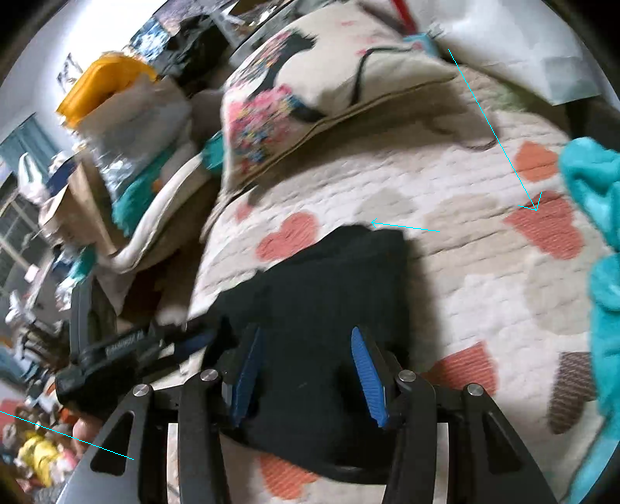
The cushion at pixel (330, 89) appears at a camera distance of 23 cm.
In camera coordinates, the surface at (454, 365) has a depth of 15 cm.
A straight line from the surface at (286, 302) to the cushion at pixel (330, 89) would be 25 cm long.
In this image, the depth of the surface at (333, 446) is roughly 12 cm.
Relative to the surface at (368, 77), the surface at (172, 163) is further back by 34 cm.
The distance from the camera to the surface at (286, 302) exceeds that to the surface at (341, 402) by 6 cm.
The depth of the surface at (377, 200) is 27 cm.
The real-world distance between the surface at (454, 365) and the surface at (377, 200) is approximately 20 cm.
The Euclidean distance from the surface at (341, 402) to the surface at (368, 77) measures 32 cm.
